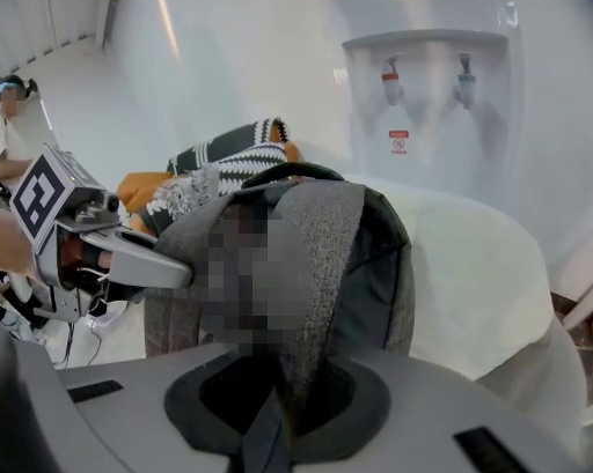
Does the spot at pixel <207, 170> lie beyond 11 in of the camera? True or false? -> true
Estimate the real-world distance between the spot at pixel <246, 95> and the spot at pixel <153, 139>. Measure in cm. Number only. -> 162.5
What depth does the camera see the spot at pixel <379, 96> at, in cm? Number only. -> 23.2
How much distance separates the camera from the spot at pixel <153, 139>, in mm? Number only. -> 1457
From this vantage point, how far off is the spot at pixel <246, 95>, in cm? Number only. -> 67.2
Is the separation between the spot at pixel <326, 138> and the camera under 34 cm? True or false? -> false
